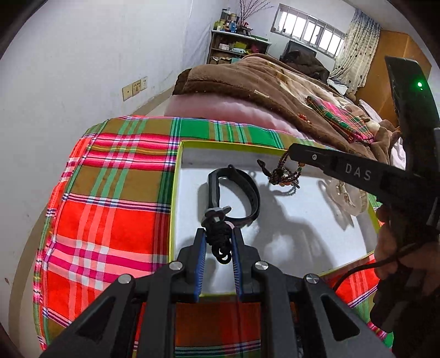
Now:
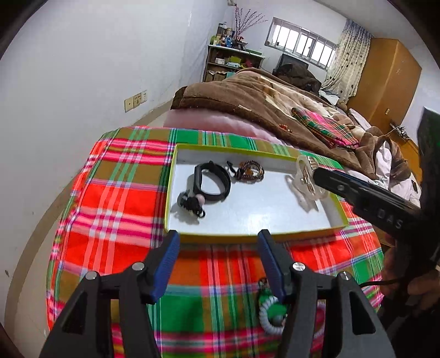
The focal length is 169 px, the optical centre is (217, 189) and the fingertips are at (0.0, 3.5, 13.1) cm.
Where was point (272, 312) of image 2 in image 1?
out of view
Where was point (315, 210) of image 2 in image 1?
[351, 226]
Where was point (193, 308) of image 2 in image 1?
out of view
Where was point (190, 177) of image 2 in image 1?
[202, 189]
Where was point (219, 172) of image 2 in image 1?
[242, 181]
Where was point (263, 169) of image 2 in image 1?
[298, 175]
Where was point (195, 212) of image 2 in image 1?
[217, 253]
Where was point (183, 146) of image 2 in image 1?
[190, 143]
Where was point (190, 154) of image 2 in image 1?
[200, 154]
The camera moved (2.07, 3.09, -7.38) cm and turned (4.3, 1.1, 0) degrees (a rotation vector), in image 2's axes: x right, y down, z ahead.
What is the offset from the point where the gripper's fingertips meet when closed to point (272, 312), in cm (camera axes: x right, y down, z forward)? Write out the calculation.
Same point in image 1: out of view, so can't triangulate
Estimated depth ≈ 14.6 cm
Right of the camera ≈ 6.2 cm
Down from the camera ≈ 13.9 cm
Offset = (right, down, depth) − fingertips = (6.2, 13.9, 14.6) − (0.0, 3.5, 13.1) = (6.2, 10.4, 1.5) cm
Between the fingers? no
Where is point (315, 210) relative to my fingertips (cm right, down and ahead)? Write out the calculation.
Same point in image 1: (351, 226)
Lens distortion: too large to triangulate
Estimated depth ≈ 26.1 cm
Right of the camera ≈ 17.4 cm
Down from the camera ≈ 3.7 cm
Offset = (right, down, depth) − fingertips = (17.4, 3.7, 26.1) − (0.0, 3.5, 13.1) = (17.4, 0.2, 13.0) cm
Between the fingers? no
